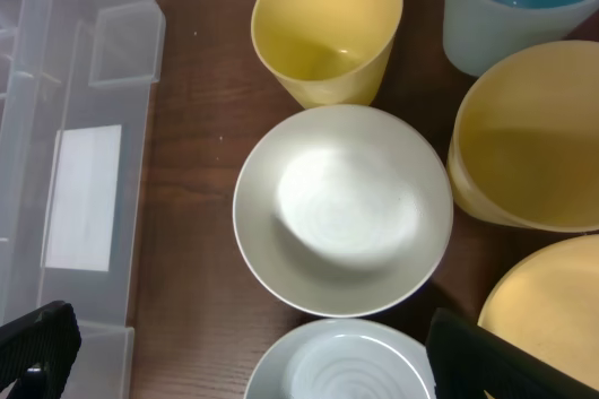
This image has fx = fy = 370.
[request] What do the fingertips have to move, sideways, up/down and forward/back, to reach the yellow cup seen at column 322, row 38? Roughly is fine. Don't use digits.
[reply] right by five centimetres / up by seven centimetres / forward by twenty centimetres
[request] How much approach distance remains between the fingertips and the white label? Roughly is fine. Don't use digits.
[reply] twenty-three centimetres
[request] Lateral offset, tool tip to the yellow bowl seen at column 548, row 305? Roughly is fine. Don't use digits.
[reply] right by seventeen centimetres
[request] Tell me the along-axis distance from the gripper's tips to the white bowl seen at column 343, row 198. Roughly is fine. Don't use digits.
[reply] fifteen centimetres
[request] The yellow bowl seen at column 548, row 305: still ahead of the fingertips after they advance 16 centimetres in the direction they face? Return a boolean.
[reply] false
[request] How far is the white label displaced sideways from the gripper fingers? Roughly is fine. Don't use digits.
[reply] left by fourteen centimetres
